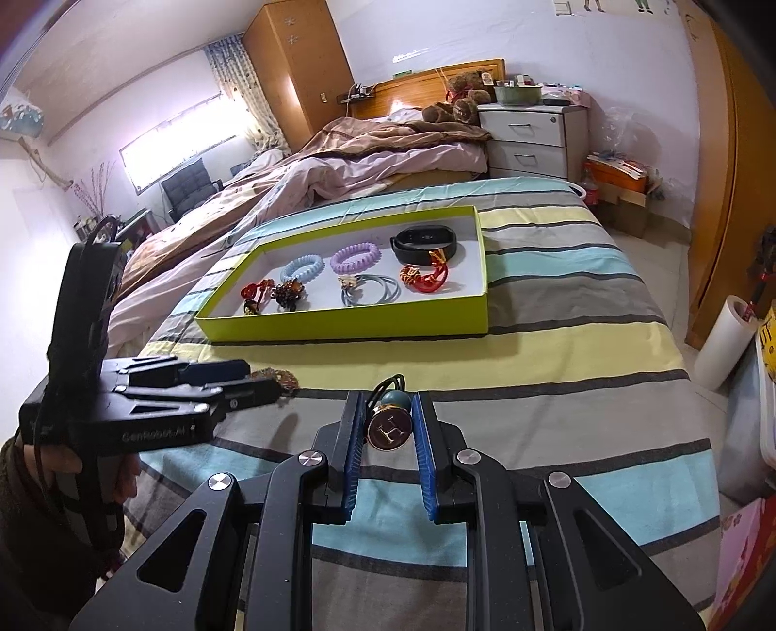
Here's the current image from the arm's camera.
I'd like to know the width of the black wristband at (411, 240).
6.2 centimeters.
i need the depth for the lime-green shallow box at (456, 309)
18.6 centimeters.
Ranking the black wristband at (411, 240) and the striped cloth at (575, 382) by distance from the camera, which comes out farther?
The black wristband.
